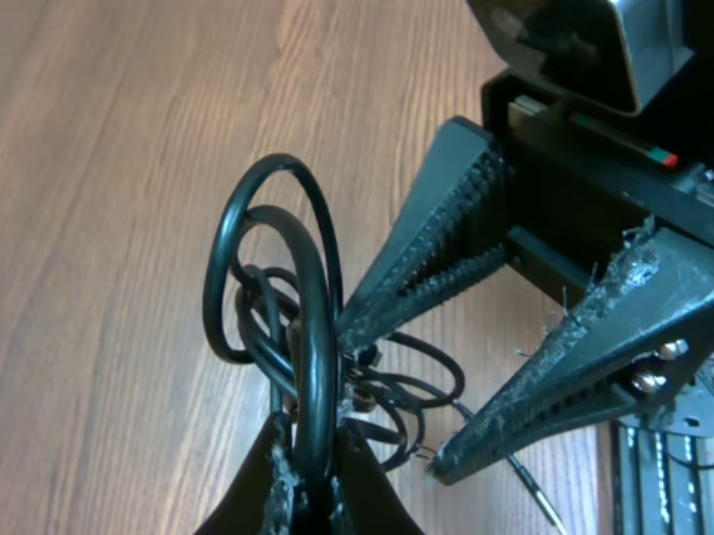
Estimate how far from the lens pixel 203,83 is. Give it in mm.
591 mm
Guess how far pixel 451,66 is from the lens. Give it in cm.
56.2 cm
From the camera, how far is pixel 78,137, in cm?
58.1 cm
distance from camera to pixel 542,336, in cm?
44.4 cm
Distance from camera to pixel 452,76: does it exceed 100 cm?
nope
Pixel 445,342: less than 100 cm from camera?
yep
